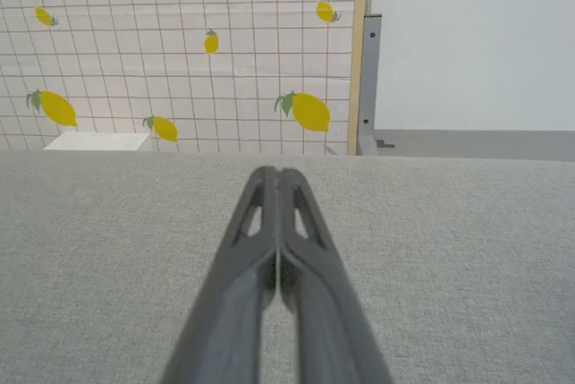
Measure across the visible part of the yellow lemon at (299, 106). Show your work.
Real size ≈ 11.5 cm
Edge pixels: (283, 96), (328, 124)
Size in pixels = √((328 - 283)² + (124 - 96)²) = 53 px
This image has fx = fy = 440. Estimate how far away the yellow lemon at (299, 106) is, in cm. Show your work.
Depth = focal length · real size / size in pixels = 440 · 11.5 / 53 = 95.5 cm
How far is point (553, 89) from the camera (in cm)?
102.9
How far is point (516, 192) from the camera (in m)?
0.382
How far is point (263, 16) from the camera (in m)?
0.882
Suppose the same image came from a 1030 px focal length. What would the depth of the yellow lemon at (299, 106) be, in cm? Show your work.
Depth = focal length · real size / size in pixels = 1030 · 11.5 / 53 = 223.5 cm
